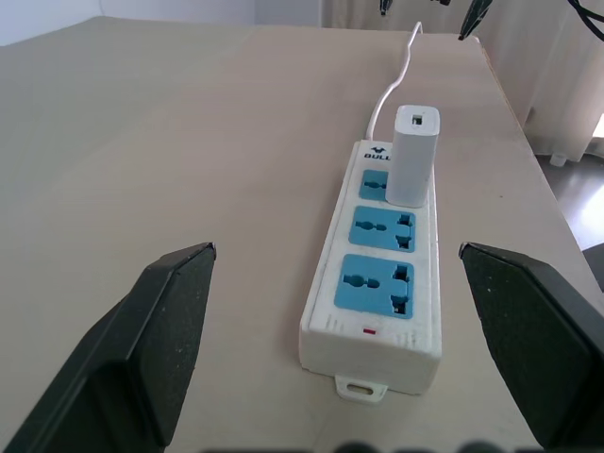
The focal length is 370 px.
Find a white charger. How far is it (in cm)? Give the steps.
Position in the image: (414, 156)
Edge pixels: (407, 205), (419, 106)
Size in pixels = √((419 − 407)² + (205 − 106)²) = 100 px
Actual size ≈ 5.6 cm
Depth = focal length × actual size / size in pixels = 370 × 5.6 / 100 = 20.7 cm
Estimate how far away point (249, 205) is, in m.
0.27
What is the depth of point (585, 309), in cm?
6.5
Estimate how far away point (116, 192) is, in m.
0.29
